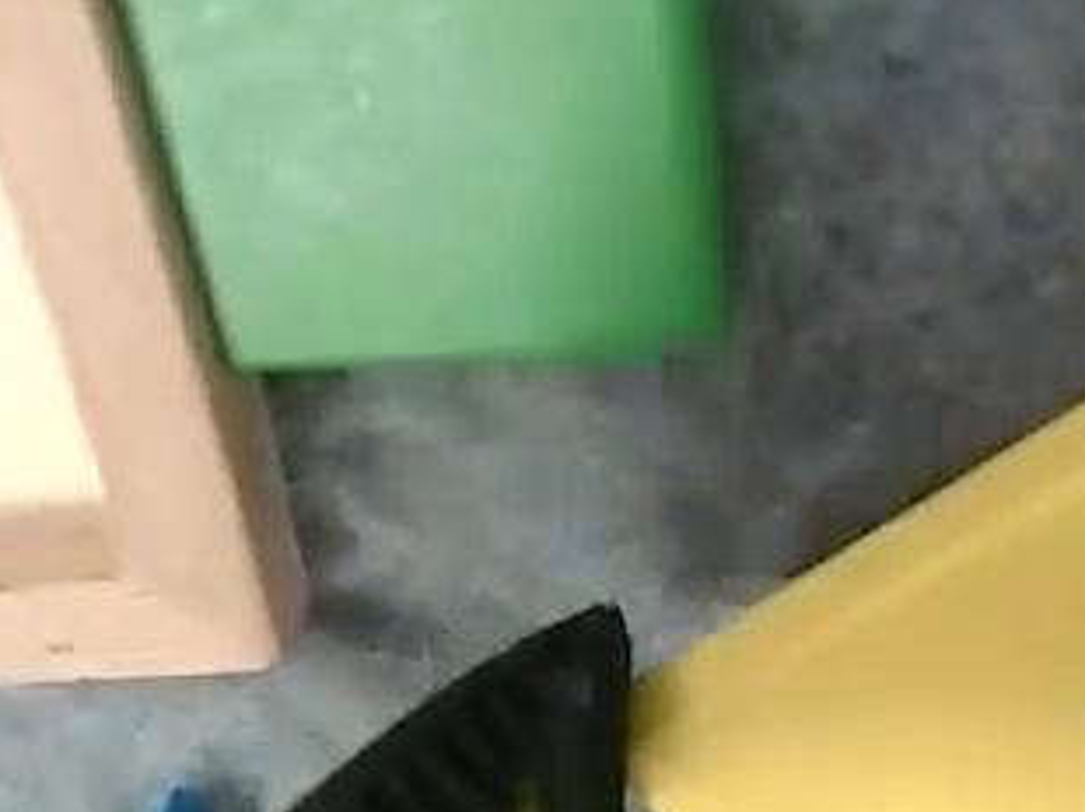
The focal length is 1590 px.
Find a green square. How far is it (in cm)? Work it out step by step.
Position in the image: (418, 22)
Edge pixels: (149, 93), (709, 74)
Size in the image = √((709 - 149)² + (93 - 74)²) = 560 px
Real size ≈ 3.6 cm
Depth = focal length × real size / size in the image = 1590 × 3.6 / 560 = 10.2 cm
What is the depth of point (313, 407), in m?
0.121
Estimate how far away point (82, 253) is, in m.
0.106
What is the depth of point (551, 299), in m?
0.107
